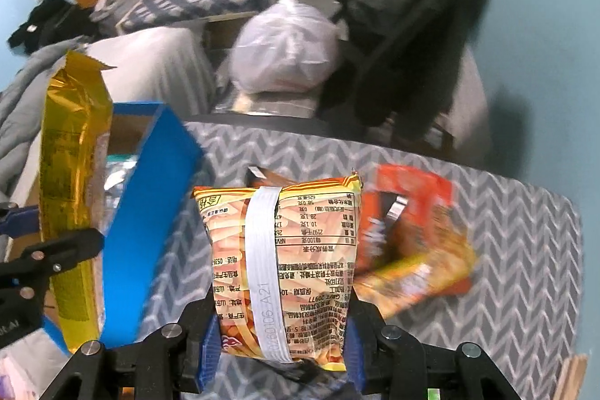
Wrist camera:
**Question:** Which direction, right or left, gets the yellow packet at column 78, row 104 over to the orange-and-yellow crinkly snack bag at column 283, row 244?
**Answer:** right

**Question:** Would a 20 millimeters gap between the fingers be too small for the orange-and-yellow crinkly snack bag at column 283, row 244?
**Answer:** yes

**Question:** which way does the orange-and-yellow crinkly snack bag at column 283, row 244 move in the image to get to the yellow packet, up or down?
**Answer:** up

